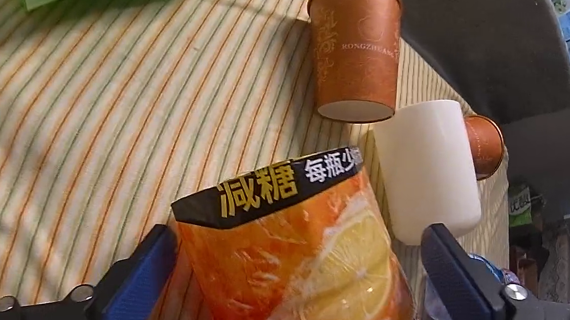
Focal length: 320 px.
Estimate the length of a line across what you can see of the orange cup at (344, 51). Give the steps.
Actual span ≈ 5.8 cm
Edges: (312, 51), (399, 51)
Span in pixels = 399 − 312 = 87 px
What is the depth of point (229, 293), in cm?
9.0
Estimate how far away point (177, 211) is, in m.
0.103
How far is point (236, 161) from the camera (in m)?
0.168
